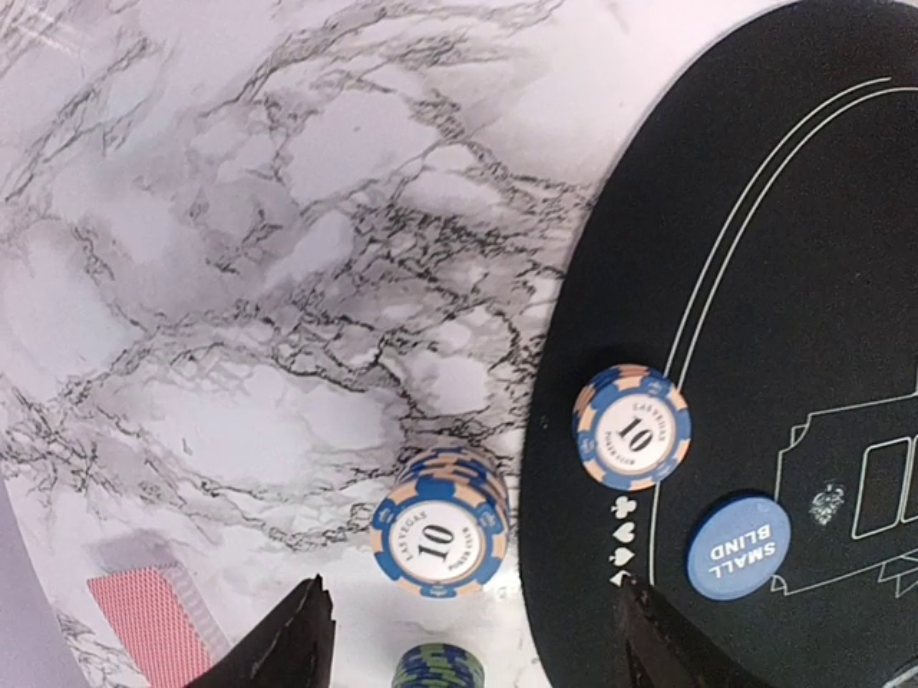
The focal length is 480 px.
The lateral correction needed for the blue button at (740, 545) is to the right.
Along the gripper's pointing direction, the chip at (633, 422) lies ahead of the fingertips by 6.8 centimetres.
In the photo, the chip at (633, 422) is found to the right of the gripper.
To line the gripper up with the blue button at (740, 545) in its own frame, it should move 11.0 centimetres right and 5.3 centimetres down.
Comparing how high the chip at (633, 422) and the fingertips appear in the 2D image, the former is higher.
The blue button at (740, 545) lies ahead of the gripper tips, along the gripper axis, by 5.6 centimetres.
